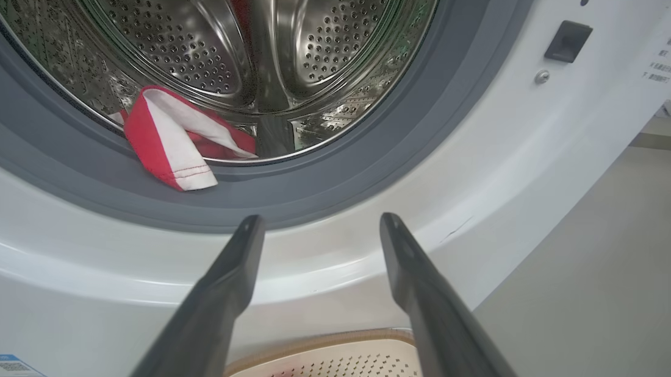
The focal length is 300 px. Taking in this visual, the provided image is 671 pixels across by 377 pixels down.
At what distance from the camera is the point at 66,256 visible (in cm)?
21.1

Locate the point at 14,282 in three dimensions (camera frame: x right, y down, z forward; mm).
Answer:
(-234, 70, 197)

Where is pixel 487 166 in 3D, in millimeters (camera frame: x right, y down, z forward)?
(116, -17, 232)

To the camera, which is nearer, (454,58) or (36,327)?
(454,58)

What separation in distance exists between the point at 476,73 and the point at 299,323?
293 mm

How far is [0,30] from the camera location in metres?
0.163

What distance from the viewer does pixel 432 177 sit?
23.4 centimetres

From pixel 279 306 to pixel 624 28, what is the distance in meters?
0.331

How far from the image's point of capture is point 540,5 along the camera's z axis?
15.6 cm

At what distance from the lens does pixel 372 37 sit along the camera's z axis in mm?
472

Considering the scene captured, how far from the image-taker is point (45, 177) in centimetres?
16.4

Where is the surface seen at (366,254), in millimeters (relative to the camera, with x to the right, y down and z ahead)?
(28, 60, 278)

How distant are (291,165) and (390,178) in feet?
0.273

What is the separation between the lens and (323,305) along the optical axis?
1.018 ft

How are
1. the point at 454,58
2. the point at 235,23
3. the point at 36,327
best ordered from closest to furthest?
the point at 454,58, the point at 36,327, the point at 235,23

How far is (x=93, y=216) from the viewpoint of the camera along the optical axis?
19.5cm

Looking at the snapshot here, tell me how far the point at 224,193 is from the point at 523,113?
22.2 centimetres

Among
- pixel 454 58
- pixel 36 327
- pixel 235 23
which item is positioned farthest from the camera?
pixel 235 23

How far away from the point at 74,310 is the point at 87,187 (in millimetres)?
134

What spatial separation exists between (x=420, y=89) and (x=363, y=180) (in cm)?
7.4

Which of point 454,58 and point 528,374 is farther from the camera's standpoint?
point 528,374

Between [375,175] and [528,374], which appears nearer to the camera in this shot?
[375,175]

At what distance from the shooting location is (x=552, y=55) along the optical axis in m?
0.177
